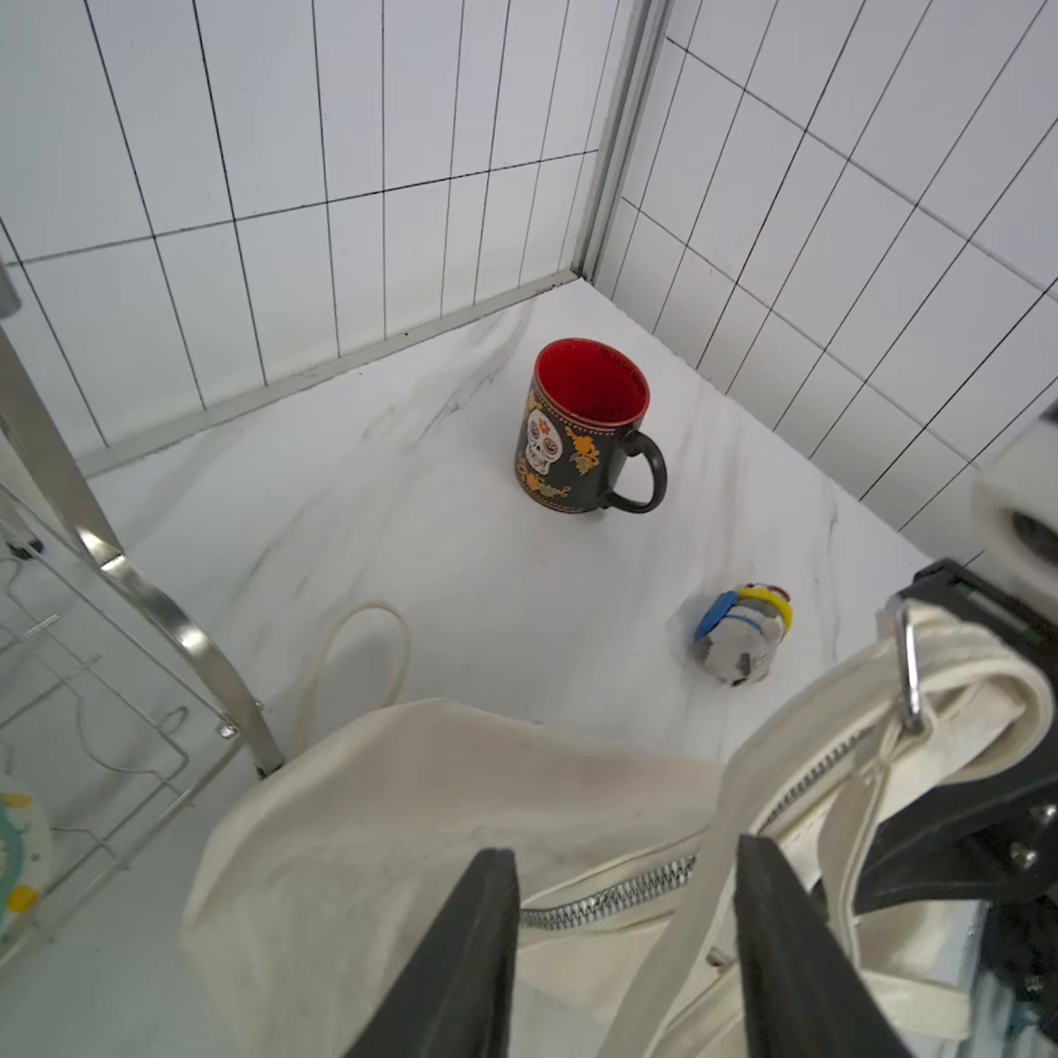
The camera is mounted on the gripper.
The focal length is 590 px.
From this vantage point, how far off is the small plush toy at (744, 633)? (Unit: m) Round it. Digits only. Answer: 0.48
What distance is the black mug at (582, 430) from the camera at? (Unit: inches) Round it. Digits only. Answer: 18
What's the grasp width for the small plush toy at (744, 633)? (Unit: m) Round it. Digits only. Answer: 0.06
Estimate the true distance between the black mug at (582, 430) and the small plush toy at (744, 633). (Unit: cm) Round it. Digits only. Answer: 20
